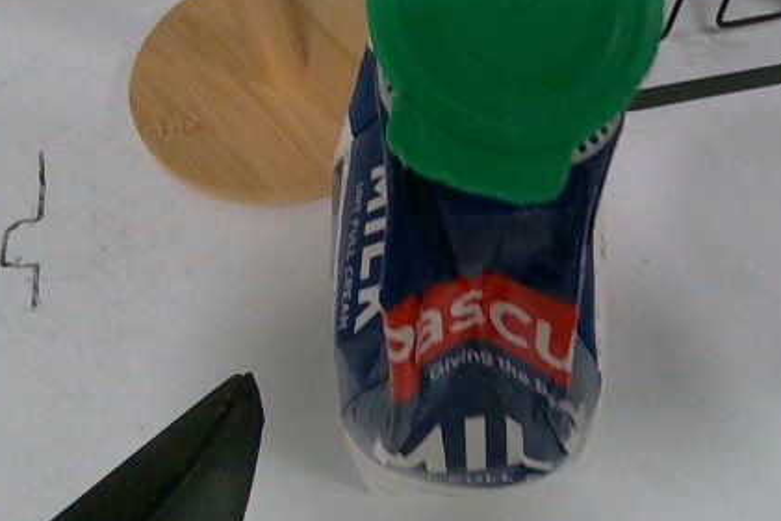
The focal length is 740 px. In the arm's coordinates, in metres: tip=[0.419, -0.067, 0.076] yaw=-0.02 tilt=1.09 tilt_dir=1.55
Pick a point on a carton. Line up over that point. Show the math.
Carton: at (483, 253)
Where the gripper would land: (545, 388)
Error right in the image ≈ -0.009 m
Error up in the image ≈ 0.009 m
Image right, in the arm's axes = (cos(yaw), sin(yaw)) = (cos(-0.02), sin(-0.02)) = (1.000, -0.020)
Image up, in the arm's axes = (-sin(yaw), cos(yaw)) = (0.020, 1.000)
Move = error right × image right + error up × image up = -0.009 × (1.000, -0.020) + 0.009 × (0.020, 1.000) = (-0.009, 0.009) m
New position = tip + move = (0.419, -0.067) + (-0.009, 0.009) = (0.410, -0.058) m
Distance to move = √((-0.009)² + 0.009²) = 0.013 m
Lined up to begin with (within 0.02 m)? 0.013 < 0.02, so yes
